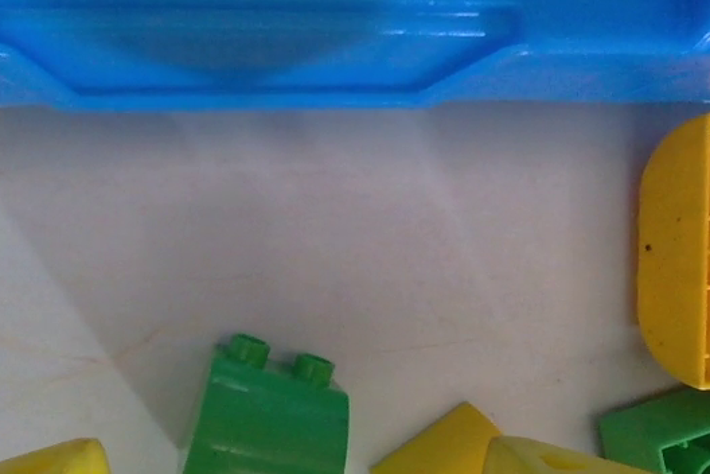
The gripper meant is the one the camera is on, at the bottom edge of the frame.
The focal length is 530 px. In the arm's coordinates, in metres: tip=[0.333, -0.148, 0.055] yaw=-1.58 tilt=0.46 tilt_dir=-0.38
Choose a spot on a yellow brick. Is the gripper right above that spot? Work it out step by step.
Yellow brick: pixel (441, 463)
Spot straight below the gripper: (285, 444)
Error right in the image ≈ 0.041 m
Error up in the image ≈ -0.015 m
Image right, in the arm's axes = (cos(yaw), sin(yaw)) = (cos(-1.58), sin(-1.58)) = (-0.009, -1.000)
Image up, in the arm's axes = (-sin(yaw), cos(yaw)) = (1.000, -0.009)
Move = error right × image right + error up × image up = 0.041 × (-0.009, -1.000) + (-0.015) × (1.000, -0.009) = (-0.015, -0.041) m
Goal = tip + move = (0.333, -0.148) + (-0.015, -0.041) = (0.318, -0.189) m
Length of the move = √((-0.015)² + (-0.041)²) = 0.044 m
Lined up (within 0.02 m)? 0.044 ≥ 0.02, so no
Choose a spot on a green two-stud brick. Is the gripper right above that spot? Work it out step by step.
Green two-stud brick: pixel (261, 446)
Spot straight below the gripper: (285, 444)
Error right in the image ≈ -0.005 m
Error up in the image ≈ 0.000 m
Image right, in the arm's axes = (cos(yaw), sin(yaw)) = (cos(-1.58), sin(-1.58)) = (-0.009, -1.000)
Image up, in the arm's axes = (-sin(yaw), cos(yaw)) = (1.000, -0.009)
Move = error right × image right + error up × image up = -0.005 × (-0.009, -1.000) + 0.000 × (1.000, -0.009) = (0.000, 0.005) m
Goal = tip + move = (0.333, -0.148) + (0.000, 0.005) = (0.333, -0.143) m
Length of the move = √(0.000² + 0.005²) = 0.005 m
Lined up (within 0.02 m)? 0.005 < 0.02, so yes
